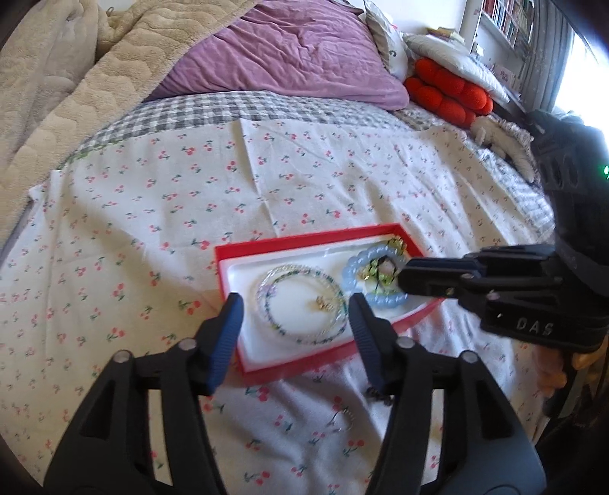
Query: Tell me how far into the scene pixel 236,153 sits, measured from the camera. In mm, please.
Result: 298
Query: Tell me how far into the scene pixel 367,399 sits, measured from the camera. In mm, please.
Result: 151
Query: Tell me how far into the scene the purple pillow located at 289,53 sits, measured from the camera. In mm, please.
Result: 462
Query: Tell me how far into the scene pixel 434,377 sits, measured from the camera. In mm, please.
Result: 60
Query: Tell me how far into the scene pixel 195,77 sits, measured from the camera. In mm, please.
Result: 397
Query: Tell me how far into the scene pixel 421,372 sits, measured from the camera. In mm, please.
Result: 58
